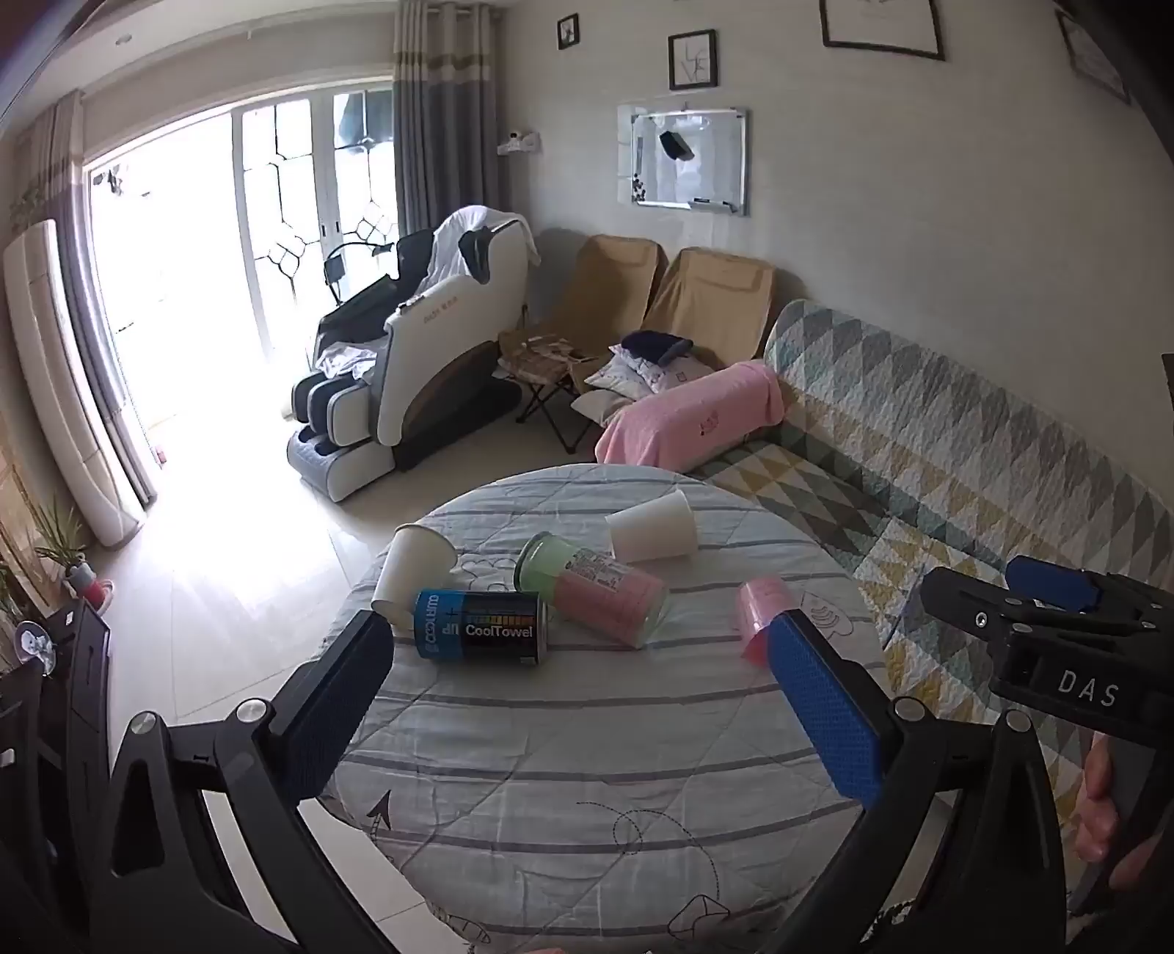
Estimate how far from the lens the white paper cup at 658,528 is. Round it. 46 cm
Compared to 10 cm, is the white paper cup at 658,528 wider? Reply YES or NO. NO
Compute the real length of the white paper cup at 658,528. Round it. 9 cm
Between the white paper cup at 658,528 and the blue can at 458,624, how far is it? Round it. 22 cm
